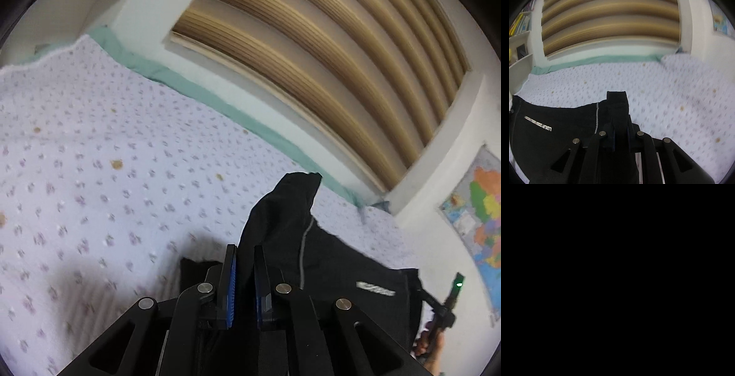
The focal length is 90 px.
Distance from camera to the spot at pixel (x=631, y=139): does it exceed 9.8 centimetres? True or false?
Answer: false
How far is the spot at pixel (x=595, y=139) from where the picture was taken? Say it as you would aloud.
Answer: seven centimetres
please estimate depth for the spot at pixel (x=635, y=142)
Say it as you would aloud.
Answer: seven centimetres
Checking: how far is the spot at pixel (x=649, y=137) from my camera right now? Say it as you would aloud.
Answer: seven centimetres
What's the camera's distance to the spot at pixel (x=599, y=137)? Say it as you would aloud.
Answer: seven centimetres
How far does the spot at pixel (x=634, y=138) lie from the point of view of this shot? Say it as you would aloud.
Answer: seven centimetres
